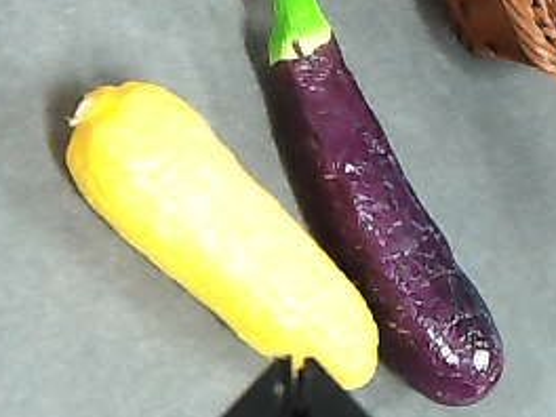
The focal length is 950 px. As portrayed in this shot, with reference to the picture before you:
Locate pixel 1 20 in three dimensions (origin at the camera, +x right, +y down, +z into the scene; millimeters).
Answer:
(-87, -59, 302)

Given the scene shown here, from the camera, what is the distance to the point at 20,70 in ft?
0.994

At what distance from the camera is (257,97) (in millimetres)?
356

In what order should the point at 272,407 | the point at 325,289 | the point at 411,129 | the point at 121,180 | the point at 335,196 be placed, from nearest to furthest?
the point at 272,407
the point at 121,180
the point at 325,289
the point at 335,196
the point at 411,129

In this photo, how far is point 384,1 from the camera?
402mm

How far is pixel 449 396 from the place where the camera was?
1.155 feet

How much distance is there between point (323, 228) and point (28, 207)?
0.108 meters

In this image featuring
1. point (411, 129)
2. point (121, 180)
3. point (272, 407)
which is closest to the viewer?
point (272, 407)

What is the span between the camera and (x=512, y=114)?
0.436m

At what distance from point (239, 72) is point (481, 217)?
5.11 inches

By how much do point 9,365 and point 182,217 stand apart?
0.218 ft

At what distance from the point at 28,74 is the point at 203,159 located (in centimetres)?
6.4

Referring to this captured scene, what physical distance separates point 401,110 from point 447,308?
0.094m

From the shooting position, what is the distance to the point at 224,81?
34.9cm

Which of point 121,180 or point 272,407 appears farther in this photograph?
point 121,180

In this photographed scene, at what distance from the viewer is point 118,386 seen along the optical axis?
0.302m

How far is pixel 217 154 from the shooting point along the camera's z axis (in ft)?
0.968

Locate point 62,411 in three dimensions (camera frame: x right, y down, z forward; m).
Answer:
(-0.065, 0.061, 0.289)

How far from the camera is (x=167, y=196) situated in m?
0.282

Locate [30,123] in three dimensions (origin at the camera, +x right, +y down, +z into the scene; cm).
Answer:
(-7.8, -2.7, 30.2)

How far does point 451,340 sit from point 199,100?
125 millimetres

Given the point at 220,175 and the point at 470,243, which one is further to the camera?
the point at 470,243

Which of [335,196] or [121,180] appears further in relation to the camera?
[335,196]
